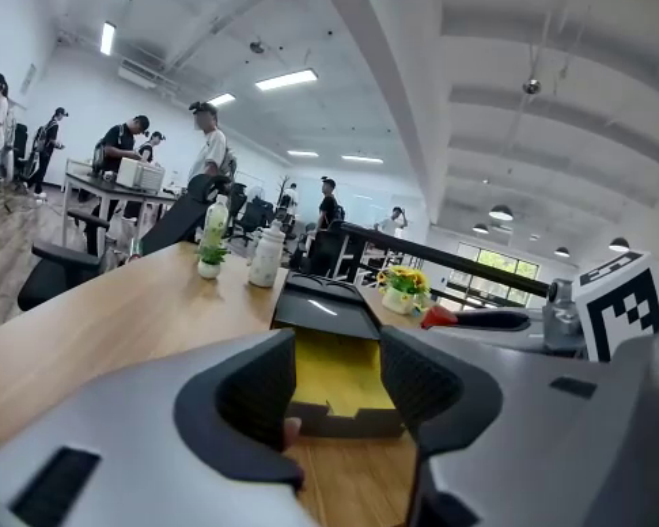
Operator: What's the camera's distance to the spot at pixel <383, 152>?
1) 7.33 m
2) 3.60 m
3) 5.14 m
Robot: 3
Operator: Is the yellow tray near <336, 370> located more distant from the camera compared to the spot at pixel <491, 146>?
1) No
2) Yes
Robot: 1
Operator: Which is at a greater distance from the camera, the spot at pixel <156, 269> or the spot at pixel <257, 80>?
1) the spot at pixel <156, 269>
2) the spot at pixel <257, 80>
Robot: 2
